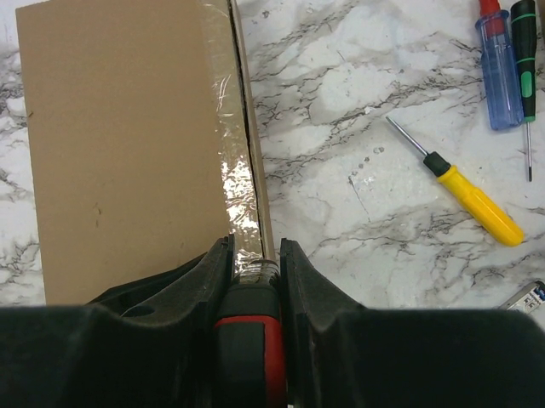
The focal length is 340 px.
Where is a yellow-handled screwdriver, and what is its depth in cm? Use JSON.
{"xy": [473, 200], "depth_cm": 26.7}
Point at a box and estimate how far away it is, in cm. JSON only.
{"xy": [146, 155], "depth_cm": 25.9}
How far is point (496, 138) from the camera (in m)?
0.282
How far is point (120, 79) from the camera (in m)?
0.267
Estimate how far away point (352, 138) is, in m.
0.298
